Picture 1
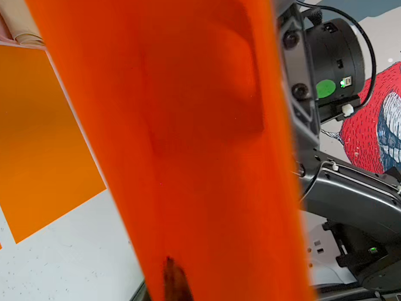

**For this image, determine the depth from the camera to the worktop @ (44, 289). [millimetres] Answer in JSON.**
{"answer_mm": 387}

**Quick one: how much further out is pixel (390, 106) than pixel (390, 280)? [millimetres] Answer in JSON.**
{"answer_mm": 289}

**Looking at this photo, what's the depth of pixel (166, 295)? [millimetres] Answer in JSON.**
{"answer_mm": 84}

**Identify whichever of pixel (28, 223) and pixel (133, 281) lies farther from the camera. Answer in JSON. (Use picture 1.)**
{"answer": "pixel (133, 281)"}

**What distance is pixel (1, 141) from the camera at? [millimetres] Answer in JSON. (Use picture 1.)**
{"answer_mm": 398}

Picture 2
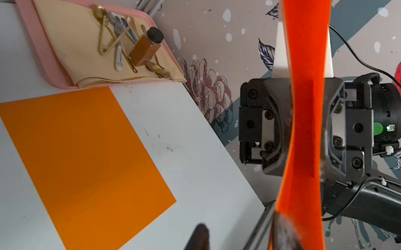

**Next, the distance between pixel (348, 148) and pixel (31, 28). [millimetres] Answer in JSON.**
{"answer_mm": 651}

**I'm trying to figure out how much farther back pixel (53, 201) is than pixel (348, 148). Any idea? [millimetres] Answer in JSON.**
{"answer_mm": 286}

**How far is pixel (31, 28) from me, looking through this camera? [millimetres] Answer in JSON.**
{"answer_mm": 587}

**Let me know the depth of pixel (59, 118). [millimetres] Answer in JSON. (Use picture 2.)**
{"answer_mm": 531}

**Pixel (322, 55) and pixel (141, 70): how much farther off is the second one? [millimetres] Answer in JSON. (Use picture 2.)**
{"answer_mm": 636}

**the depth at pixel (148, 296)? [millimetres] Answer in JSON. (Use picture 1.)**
{"answer_mm": 83}

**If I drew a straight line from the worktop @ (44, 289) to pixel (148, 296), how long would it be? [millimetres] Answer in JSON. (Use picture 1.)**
{"answer_mm": 387}

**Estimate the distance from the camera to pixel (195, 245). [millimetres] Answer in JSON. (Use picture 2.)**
{"answer_mm": 87}

